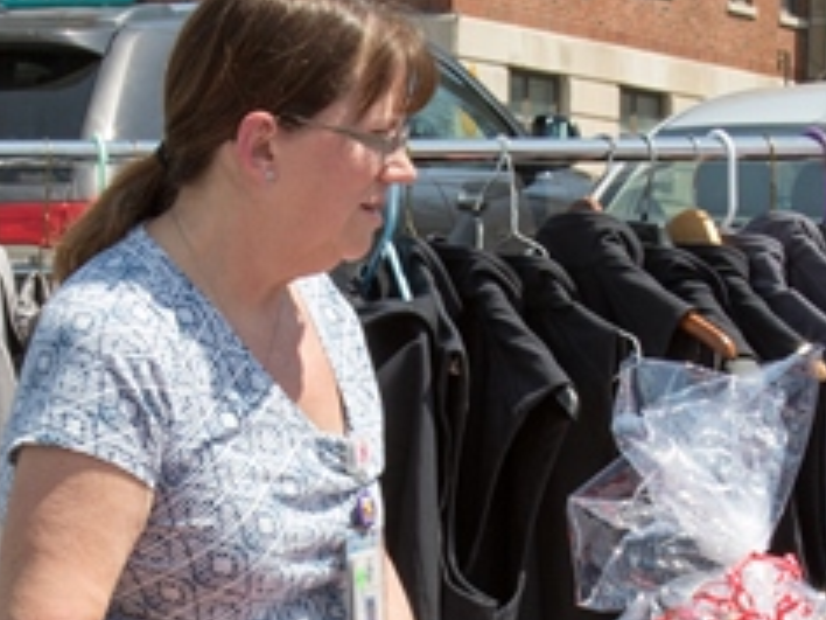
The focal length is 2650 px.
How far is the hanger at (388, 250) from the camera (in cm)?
468.6
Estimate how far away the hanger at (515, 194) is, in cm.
487.3
